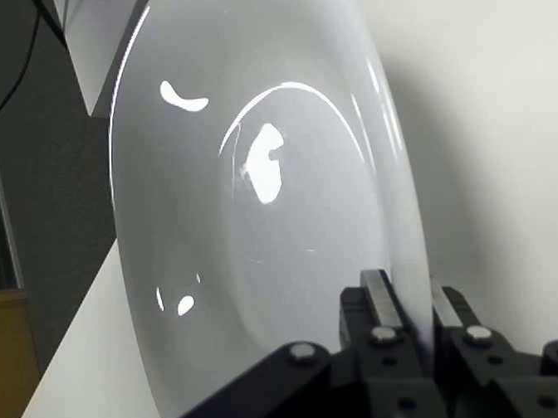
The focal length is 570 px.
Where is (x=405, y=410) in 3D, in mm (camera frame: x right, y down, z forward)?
(21, 34, 92)

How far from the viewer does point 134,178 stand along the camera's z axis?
306mm

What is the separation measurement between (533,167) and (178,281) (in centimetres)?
19.0

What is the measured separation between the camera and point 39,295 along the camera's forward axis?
3561 millimetres

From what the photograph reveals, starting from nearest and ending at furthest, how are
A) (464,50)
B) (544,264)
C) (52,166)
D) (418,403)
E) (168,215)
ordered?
1. (418,403)
2. (544,264)
3. (464,50)
4. (168,215)
5. (52,166)

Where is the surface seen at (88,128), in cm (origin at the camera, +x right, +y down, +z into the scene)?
(-91.0, -38.0, 276.3)

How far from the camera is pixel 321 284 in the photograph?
238 mm

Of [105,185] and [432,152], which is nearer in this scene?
[432,152]

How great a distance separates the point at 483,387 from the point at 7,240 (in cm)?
450.9

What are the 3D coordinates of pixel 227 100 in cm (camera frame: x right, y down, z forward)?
(-2.4, -5.1, 27.3)

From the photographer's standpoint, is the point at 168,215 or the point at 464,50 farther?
the point at 168,215

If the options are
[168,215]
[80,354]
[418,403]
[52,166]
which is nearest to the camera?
[418,403]

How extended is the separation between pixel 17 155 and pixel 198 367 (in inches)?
154.50

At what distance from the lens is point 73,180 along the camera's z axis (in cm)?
294.1

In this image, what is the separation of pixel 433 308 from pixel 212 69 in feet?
0.56

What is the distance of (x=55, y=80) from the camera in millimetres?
3136

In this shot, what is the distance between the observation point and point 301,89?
24.0 cm

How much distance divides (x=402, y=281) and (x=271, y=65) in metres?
0.14

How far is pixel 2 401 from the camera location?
11.042 ft

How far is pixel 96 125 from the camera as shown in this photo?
2662mm

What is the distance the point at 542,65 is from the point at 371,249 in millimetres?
83

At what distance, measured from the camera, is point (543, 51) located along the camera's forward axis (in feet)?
0.61

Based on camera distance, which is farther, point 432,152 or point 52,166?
point 52,166
